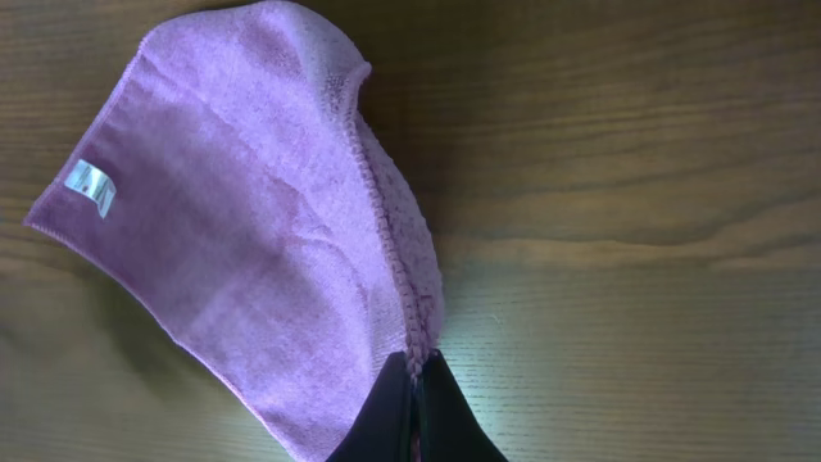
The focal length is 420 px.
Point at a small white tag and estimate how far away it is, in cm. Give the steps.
Position in the image: (90, 181)
Edges: (73, 169), (110, 202)
Size in pixels = √((110 − 73)² + (202 − 169)²) = 50 px
Real size ≈ 3.3 cm
Depth = focal length × real size / size in pixels = 420 × 3.3 / 50 = 27.7 cm
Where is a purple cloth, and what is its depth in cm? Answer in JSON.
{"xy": [261, 236], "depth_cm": 27.0}
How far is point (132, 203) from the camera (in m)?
0.286
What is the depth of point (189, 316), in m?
0.294
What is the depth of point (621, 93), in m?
0.221
